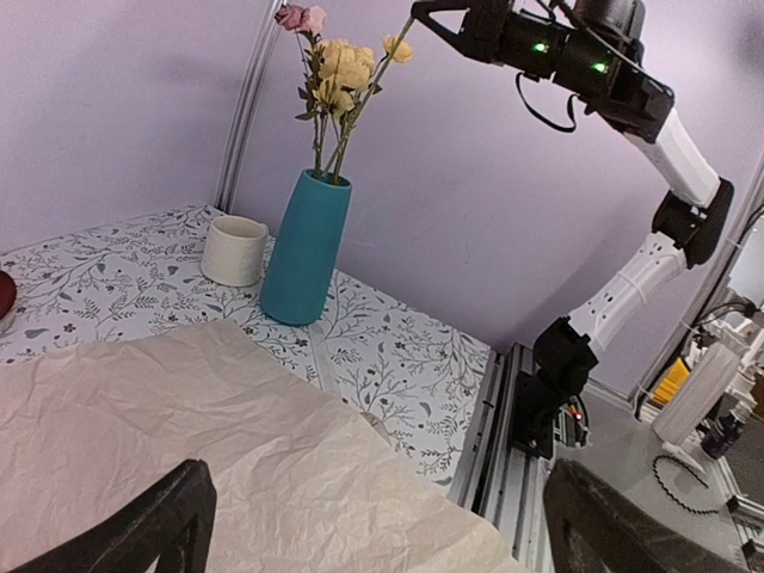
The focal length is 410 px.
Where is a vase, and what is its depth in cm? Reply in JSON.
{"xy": [299, 275], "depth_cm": 54.3}
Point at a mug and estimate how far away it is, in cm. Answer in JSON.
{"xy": [236, 239], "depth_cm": 57.8}
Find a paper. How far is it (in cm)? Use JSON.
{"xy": [99, 418], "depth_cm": 31.4}
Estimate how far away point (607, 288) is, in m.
0.505
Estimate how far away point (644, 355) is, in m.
0.674
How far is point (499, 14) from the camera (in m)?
0.292
